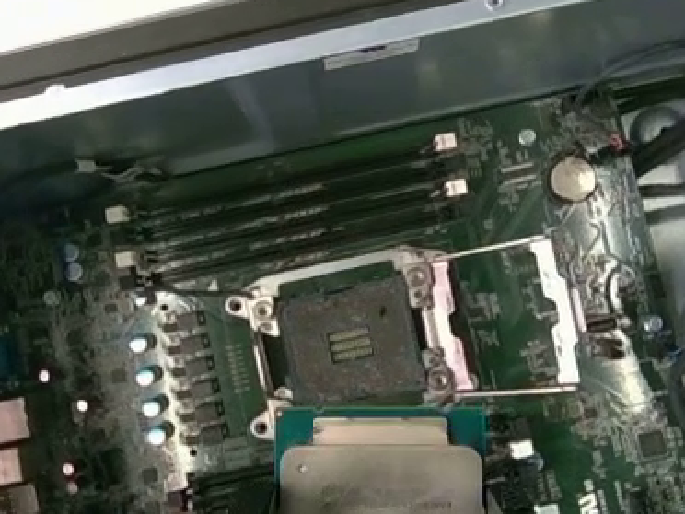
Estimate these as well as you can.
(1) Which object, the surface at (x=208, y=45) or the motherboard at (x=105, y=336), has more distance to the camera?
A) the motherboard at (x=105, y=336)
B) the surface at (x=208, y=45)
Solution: A
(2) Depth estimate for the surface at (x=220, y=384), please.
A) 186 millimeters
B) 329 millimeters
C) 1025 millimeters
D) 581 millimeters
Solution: B
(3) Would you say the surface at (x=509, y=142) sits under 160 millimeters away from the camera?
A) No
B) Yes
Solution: A
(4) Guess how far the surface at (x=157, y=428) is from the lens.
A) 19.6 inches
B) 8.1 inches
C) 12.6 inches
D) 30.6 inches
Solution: C
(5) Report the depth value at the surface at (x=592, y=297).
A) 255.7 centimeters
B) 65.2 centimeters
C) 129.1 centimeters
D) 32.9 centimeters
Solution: D
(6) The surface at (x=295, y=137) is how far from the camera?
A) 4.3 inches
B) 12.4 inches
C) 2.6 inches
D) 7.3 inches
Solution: B
